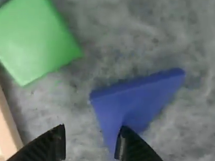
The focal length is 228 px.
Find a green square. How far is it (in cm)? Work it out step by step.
Pixel: (27, 33)
Opposite edges: (4, 4), (50, 71)
Span in pixels = sqrt((50 - 4)^2 + (71 - 4)^2) = 81 px
Physical span: about 3.5 cm
Depth = focal length * physical span / span in pixels = 228 * 3.5 / 81 = 9.9 cm
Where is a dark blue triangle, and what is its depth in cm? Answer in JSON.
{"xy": [139, 101], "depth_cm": 11.9}
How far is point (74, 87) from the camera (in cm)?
12.3
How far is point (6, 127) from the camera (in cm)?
12.7
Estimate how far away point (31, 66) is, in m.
0.109
